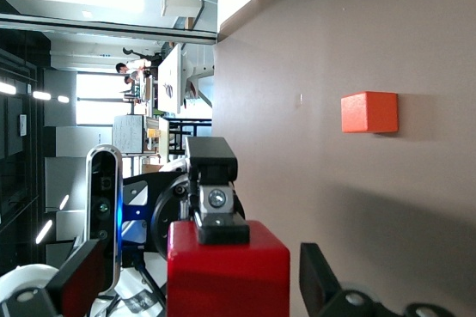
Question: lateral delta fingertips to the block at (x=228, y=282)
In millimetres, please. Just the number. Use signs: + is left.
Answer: -12

